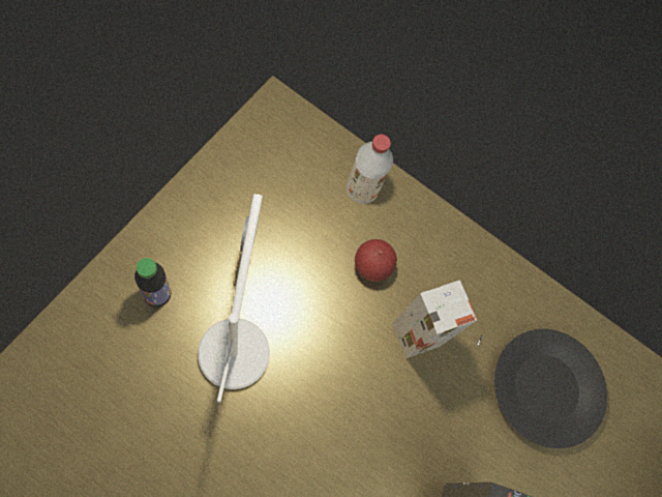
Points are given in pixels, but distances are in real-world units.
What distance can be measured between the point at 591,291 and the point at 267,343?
123.4cm

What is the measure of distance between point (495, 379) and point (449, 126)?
3.744 ft

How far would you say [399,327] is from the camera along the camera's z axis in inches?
46.54

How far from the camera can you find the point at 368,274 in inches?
47.03

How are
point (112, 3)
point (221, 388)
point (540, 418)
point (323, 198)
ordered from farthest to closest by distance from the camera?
1. point (112, 3)
2. point (323, 198)
3. point (540, 418)
4. point (221, 388)

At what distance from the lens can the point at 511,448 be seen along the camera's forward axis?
1171 mm

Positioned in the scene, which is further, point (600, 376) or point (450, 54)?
point (450, 54)

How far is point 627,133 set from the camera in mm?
2221

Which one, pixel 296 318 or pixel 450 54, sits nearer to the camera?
pixel 296 318

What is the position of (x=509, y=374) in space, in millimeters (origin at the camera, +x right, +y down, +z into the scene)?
(328, 231, 1208)

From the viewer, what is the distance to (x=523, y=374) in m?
1.217

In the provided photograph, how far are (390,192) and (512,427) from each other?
49.9cm

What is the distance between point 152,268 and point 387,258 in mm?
412

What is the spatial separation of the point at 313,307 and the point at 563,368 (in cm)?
48.1

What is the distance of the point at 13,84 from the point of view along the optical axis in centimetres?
198.2

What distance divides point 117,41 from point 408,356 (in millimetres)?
1478

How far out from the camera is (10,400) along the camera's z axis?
3.573 ft

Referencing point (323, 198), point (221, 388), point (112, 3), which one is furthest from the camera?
point (112, 3)

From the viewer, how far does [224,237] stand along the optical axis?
123.5cm

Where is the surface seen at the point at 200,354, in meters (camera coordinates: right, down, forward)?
(-0.227, 0.184, 1.141)

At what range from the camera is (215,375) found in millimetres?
1133

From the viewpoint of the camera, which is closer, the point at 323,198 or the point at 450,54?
the point at 323,198

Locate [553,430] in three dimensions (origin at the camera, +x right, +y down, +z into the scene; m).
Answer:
(0.402, 0.327, 1.184)
